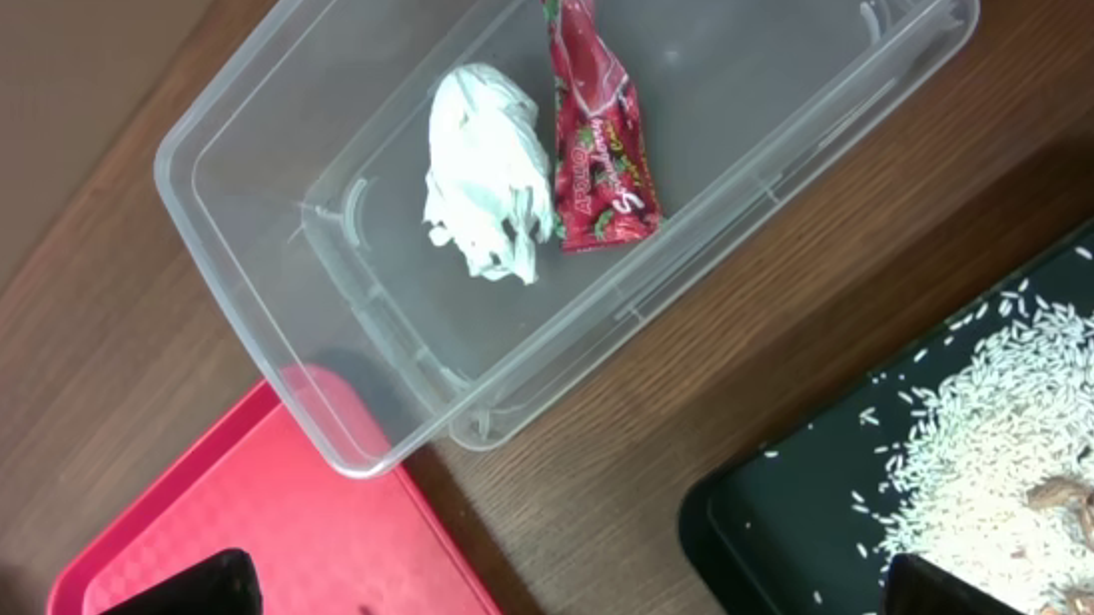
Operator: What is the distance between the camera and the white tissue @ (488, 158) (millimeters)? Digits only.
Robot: 318
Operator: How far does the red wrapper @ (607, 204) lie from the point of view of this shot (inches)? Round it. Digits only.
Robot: 12
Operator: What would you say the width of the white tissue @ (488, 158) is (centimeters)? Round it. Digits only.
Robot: 6
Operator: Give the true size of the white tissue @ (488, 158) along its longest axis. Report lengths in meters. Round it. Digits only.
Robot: 0.10
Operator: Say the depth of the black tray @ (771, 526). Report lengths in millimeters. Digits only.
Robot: 305
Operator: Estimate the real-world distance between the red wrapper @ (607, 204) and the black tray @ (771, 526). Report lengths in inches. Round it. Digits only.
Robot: 7
